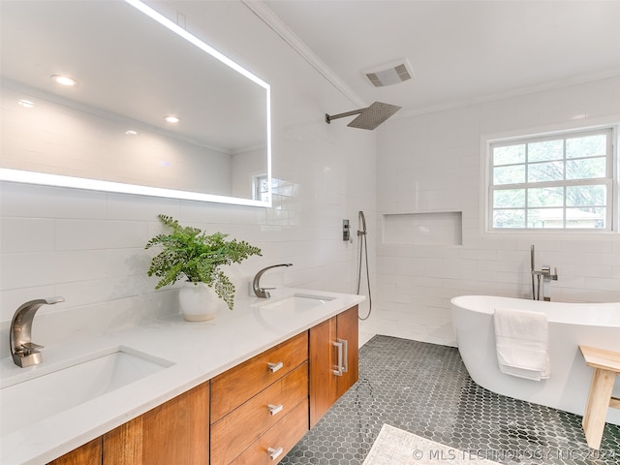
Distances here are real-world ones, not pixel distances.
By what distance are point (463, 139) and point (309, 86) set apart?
1826 mm

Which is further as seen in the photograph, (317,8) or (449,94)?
(449,94)

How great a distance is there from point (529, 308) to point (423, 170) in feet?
5.53

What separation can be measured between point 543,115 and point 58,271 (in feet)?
12.6

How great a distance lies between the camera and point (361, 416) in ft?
6.95

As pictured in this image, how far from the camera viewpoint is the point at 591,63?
2617 mm

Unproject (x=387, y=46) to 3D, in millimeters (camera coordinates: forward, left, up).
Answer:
(2377, -588, 1406)

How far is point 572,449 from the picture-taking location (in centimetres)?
179

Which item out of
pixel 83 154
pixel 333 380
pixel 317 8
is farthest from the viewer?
pixel 317 8

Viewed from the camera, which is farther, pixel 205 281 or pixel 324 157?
pixel 324 157

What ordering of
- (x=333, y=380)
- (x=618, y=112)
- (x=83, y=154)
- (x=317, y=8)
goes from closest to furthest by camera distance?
(x=83, y=154), (x=333, y=380), (x=317, y=8), (x=618, y=112)

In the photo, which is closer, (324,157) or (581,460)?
(581,460)

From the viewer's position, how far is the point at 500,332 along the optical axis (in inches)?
88.8

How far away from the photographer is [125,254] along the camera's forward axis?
1.27 m

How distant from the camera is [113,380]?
1.02 m

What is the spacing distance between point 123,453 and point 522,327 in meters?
2.42

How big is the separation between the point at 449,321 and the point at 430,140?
1972 millimetres

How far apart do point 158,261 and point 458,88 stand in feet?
10.2

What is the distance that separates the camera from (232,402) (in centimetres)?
98

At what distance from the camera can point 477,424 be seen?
202 centimetres

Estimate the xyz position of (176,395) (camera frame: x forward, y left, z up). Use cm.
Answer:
(80, 34, -41)

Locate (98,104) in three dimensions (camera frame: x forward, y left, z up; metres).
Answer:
(1.19, 0.80, 0.48)

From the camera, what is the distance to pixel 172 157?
1.47m
